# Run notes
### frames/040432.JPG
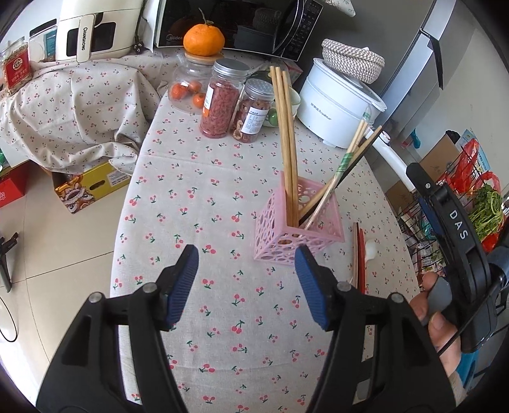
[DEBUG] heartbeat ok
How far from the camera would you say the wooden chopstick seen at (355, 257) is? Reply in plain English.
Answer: 29.5 centimetres or so.
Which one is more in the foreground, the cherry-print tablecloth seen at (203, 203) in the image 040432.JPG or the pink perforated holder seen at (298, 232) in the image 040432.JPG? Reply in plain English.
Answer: Going with the pink perforated holder.
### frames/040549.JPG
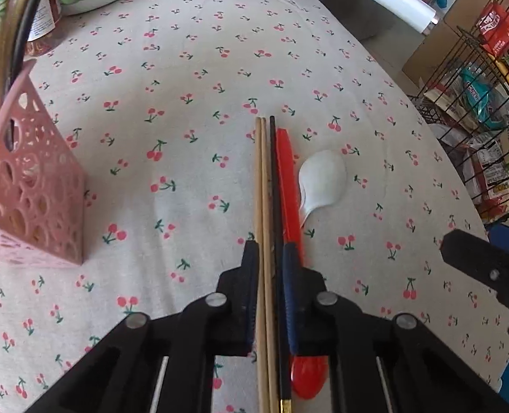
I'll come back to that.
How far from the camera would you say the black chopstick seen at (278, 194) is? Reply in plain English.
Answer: 17.0 centimetres or so.
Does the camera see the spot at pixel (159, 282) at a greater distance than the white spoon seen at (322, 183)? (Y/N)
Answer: N
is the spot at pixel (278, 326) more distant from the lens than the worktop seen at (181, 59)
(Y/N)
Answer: N
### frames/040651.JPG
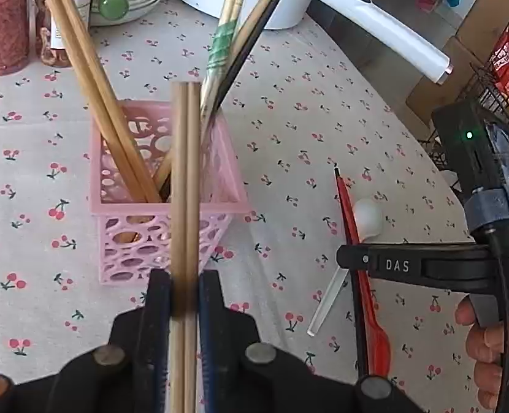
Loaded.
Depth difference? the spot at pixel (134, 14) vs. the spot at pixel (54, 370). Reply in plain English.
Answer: Approximately 18.4 centimetres.
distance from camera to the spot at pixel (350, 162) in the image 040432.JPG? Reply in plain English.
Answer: It's roughly 20.9 centimetres from the lens.
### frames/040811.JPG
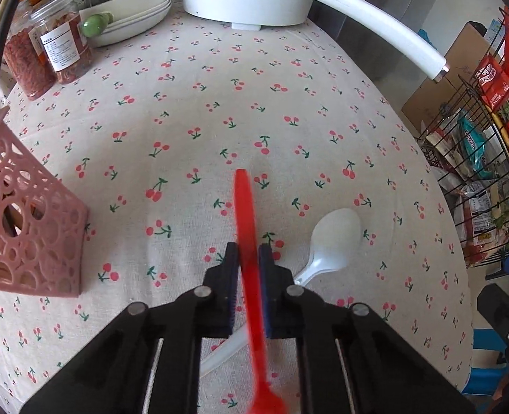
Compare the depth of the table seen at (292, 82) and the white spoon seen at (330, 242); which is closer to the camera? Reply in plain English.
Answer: I'd say the white spoon.
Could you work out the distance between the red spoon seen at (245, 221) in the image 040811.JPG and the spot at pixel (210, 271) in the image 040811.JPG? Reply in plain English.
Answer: Roughly 4.1 centimetres.
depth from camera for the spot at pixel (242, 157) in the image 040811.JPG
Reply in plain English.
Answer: The depth is 15.4 centimetres.
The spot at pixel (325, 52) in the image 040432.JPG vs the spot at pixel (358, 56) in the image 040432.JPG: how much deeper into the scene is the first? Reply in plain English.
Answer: About 6.0 centimetres.
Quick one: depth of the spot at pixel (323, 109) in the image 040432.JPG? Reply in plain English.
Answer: The camera is 40.8 centimetres from the spot at pixel (323, 109) in the image 040432.JPG.
